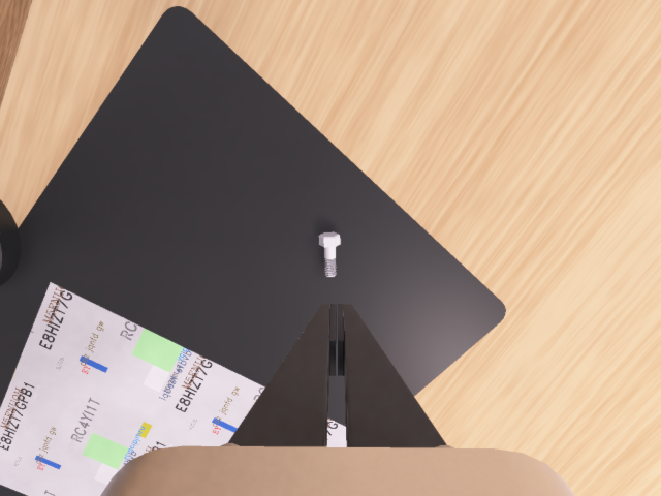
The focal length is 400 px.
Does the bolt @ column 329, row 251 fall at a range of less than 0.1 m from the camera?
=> nope
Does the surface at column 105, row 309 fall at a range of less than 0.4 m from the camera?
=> yep
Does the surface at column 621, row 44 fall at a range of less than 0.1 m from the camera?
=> nope
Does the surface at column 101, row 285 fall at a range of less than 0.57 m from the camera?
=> yep
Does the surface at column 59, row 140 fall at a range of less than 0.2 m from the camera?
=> nope
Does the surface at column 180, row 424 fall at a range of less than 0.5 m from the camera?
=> yep
